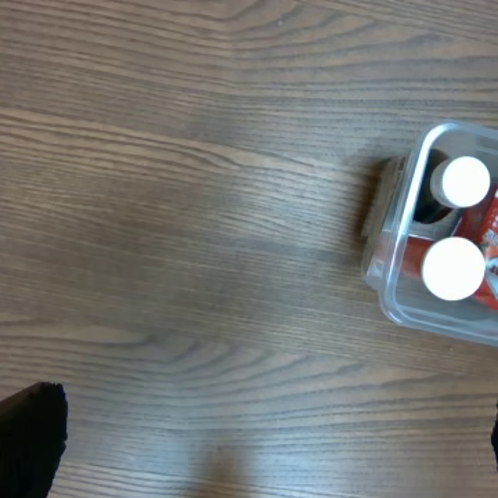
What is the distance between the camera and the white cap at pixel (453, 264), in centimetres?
24.2 cm

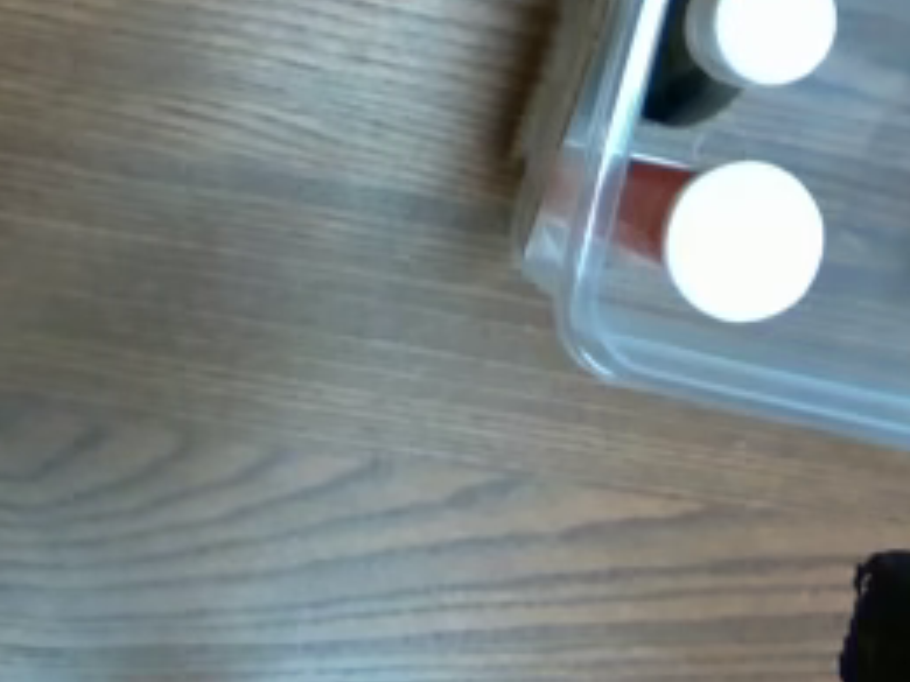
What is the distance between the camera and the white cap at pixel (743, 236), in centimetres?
24.2 cm

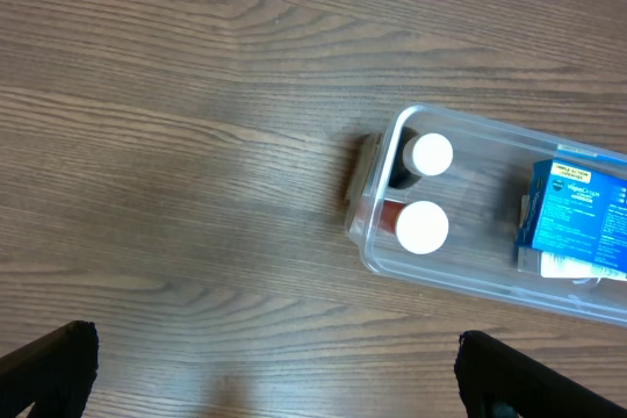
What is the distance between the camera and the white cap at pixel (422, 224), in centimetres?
24.3 cm

